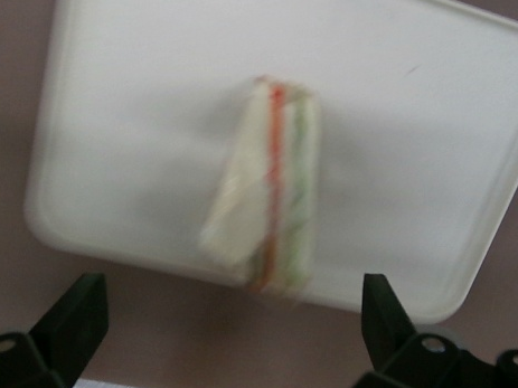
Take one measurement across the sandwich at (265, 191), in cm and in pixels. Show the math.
Actual span: about 15.8 cm
Edges: (248, 285), (286, 82)
Span in the image = sqrt((286 - 248)^2 + (285 - 82)^2) = 207 px
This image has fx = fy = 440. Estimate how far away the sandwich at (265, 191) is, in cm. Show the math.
Depth = focal length * actual span / span in the image = 440 * 15.8 / 207 = 33.6 cm
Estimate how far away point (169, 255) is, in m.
0.37
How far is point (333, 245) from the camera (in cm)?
37.2
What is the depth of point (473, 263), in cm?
38.7
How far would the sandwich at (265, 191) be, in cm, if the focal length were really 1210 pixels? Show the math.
Depth = focal length * actual span / span in the image = 1210 * 15.8 / 207 = 92.4 cm
